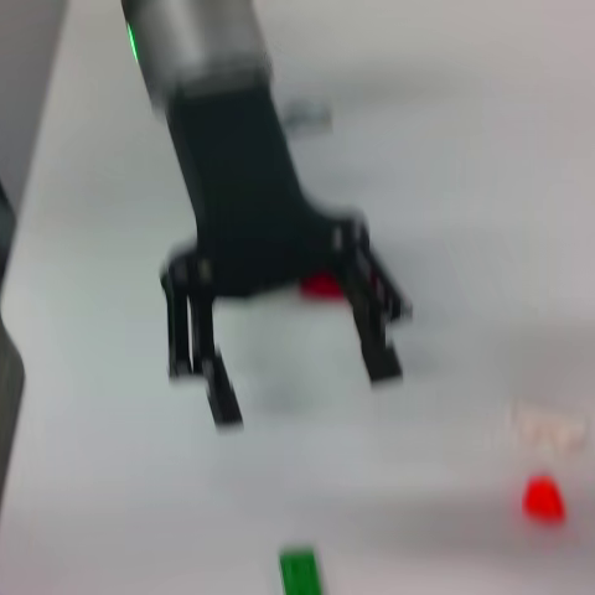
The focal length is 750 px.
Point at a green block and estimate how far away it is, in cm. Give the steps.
Location: (299, 564)
Edges: (281, 576), (317, 570)
Size in the image = sqrt((317 - 281)^2 + (576 - 570)^2) = 36 px
Physical size: about 1.6 cm
Distance from the camera = focal length * physical size / size in the image = 750 * 1.6 / 36 = 33.3 cm
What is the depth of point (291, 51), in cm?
57.9
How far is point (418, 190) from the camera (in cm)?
47.9
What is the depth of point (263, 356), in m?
0.413
